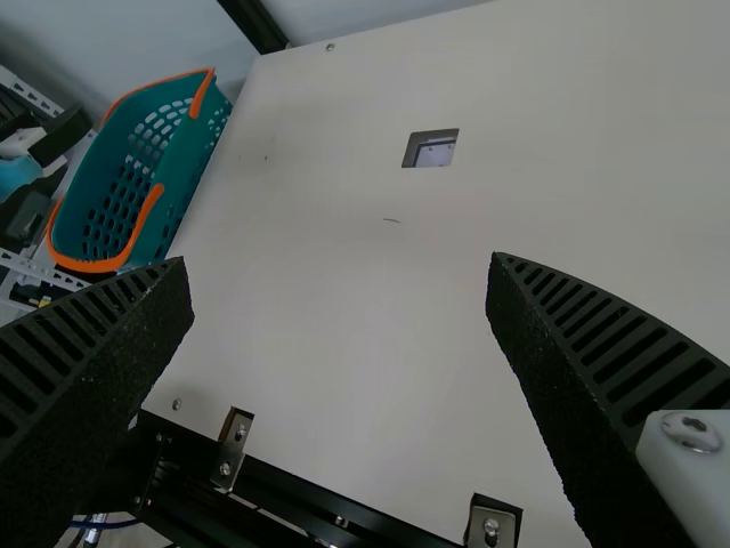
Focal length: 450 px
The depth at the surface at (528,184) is 44.6 centimetres.
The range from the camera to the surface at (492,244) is 43.9 centimetres.
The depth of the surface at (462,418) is 38.8 centimetres.
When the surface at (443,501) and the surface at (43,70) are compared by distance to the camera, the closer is the surface at (443,501).
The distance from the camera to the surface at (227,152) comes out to 71.5 centimetres.
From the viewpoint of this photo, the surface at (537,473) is 34.6 centimetres away.
